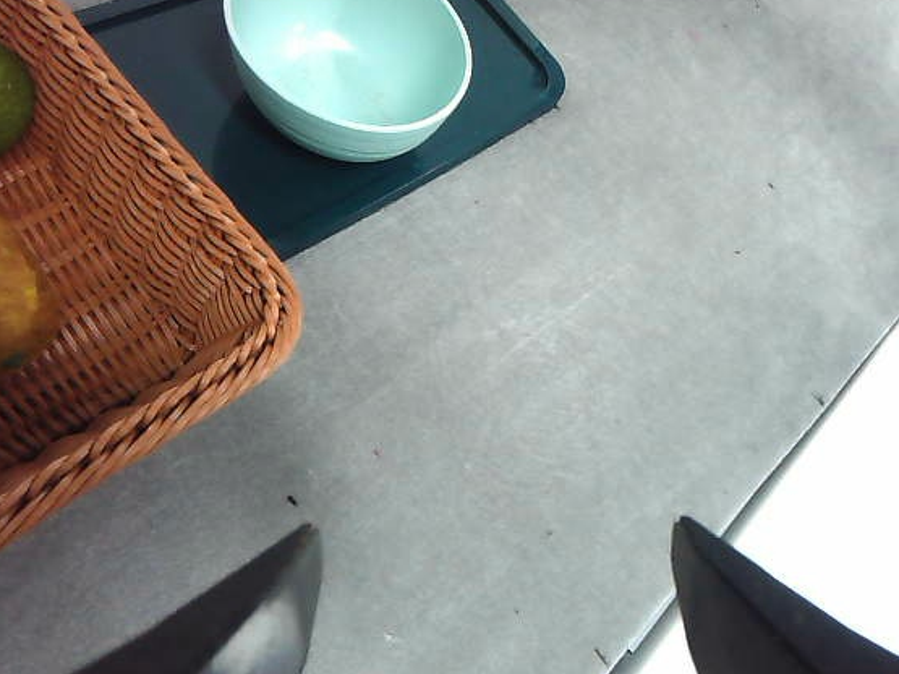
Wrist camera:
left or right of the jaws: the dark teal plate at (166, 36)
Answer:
Easy: left.
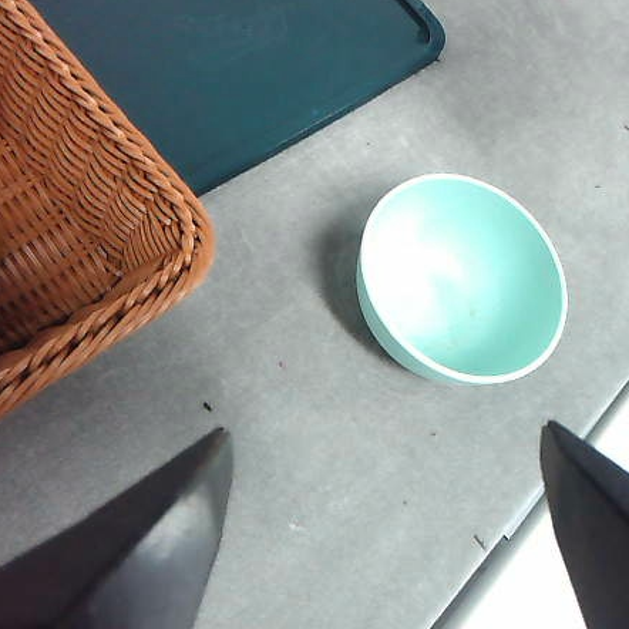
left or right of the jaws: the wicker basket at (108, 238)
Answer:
Easy: left.
